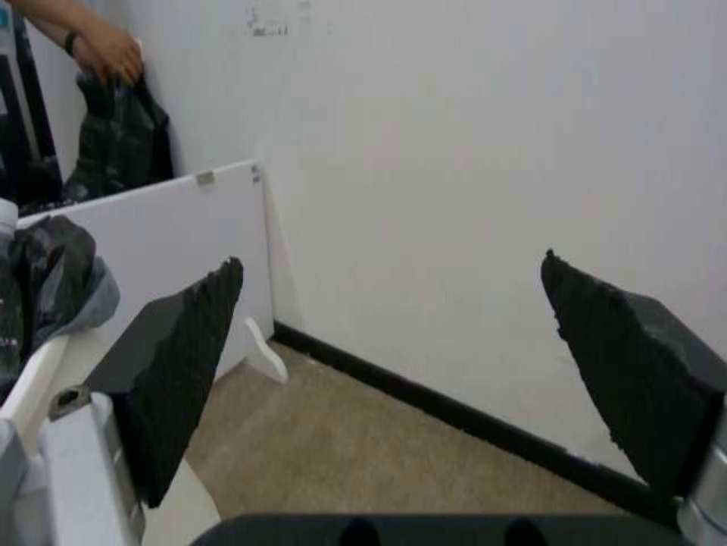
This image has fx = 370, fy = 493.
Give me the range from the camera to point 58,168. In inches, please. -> 70.8 inches.
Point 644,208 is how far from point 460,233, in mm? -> 311 millimeters.
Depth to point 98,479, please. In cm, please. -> 5.9 centimeters.
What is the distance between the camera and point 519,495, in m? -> 0.758 meters.
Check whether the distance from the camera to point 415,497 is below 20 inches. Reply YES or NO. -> NO.
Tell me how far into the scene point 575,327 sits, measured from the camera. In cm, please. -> 11.0 centimeters.
